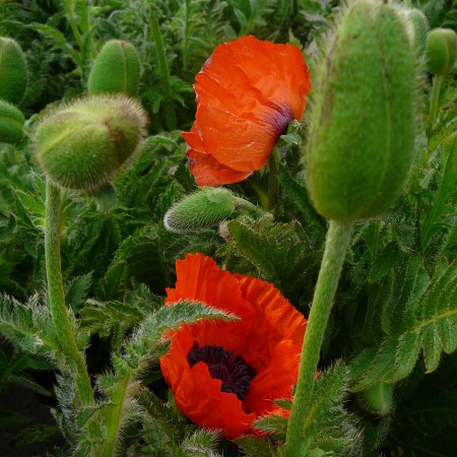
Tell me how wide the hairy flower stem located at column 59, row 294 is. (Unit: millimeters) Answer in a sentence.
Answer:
The estimated width of the hairy flower stem located at column 59, row 294 is 6 millimetres.
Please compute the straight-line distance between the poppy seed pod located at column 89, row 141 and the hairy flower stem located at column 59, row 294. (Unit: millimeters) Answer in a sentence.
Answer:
The actual distance between the poppy seed pod located at column 89, row 141 and the hairy flower stem located at column 59, row 294 is close to 77 millimetres.
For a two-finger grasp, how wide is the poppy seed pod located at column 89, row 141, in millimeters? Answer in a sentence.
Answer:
For the poppy seed pod located at column 89, row 141, the width is 34 millimetres.
